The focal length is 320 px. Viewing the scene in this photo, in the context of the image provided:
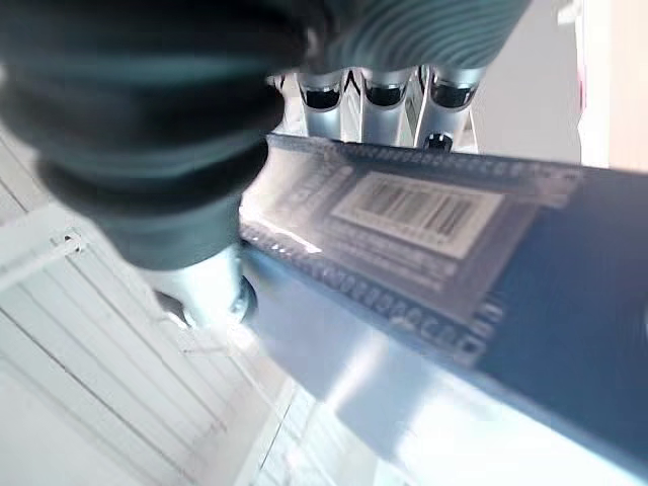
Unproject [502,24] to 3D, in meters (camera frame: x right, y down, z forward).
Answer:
(0.045, -0.054, 0.074)

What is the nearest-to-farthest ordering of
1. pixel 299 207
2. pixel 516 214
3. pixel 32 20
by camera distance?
pixel 32 20 < pixel 516 214 < pixel 299 207

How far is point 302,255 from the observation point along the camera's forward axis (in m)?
0.07

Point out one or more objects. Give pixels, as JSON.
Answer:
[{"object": "barcode label", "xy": [420, 211]}]

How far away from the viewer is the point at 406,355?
0.193 ft

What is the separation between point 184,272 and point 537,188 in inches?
2.97

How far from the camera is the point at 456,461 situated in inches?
3.40

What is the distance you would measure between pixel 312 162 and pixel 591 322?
7.7 cm

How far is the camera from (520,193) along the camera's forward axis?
0.215ft

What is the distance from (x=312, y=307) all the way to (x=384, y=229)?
24 millimetres

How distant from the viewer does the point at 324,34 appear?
0.07 metres

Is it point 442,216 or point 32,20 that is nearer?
point 32,20

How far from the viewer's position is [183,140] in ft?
0.16

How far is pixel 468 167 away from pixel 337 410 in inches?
4.53

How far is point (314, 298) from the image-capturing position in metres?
0.07

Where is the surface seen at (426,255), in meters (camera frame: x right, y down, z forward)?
(0.024, -0.001, 0.064)

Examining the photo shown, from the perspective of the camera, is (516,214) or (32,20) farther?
(516,214)

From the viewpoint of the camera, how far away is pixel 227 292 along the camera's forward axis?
0.08m
